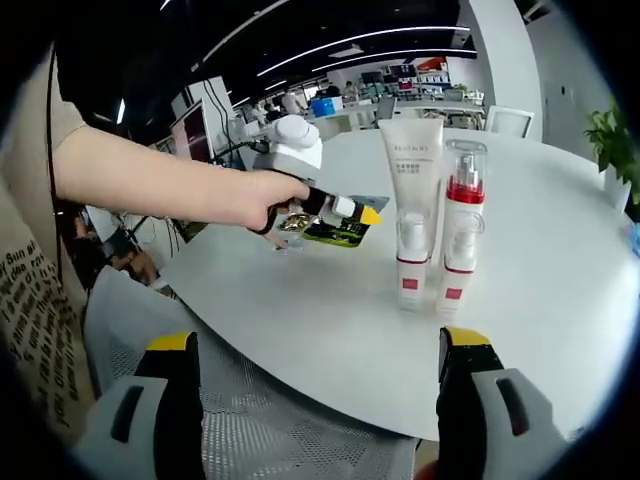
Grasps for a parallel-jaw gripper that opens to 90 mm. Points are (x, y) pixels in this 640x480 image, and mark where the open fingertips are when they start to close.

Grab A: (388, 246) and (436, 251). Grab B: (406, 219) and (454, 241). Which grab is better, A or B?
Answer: A

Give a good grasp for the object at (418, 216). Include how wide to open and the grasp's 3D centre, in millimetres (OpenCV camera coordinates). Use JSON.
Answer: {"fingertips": [[383, 264], [438, 224]], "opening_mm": 74, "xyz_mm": [85, 3, 172]}

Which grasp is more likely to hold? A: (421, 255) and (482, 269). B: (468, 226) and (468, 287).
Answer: B

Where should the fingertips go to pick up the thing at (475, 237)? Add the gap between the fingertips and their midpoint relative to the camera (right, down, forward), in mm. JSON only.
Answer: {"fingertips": [[431, 248], [490, 256]], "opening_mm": 54, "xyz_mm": [118, 11, 144]}

